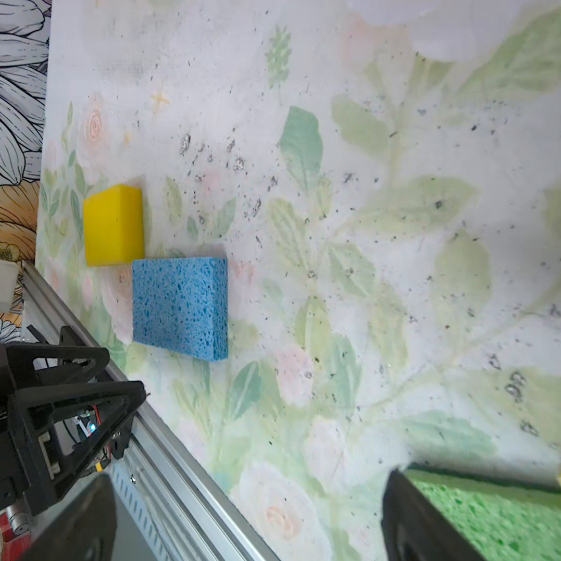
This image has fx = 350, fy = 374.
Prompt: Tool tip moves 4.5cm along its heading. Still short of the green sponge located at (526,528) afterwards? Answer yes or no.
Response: No.

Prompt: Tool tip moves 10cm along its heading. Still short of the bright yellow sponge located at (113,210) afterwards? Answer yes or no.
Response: Yes.

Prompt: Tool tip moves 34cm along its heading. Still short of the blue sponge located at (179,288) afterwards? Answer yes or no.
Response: No.

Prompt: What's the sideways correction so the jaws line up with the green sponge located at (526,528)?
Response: Right 11.3cm.

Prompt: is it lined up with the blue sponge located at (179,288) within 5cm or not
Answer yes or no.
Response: No.

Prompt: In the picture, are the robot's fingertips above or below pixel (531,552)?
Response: Above.

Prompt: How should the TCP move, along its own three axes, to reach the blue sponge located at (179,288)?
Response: Left 5.4cm / down 4.2cm / forward 20.2cm.

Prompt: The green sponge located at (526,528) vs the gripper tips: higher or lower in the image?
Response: Lower.

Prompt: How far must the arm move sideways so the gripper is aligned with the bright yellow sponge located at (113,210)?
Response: Left 12.8cm.

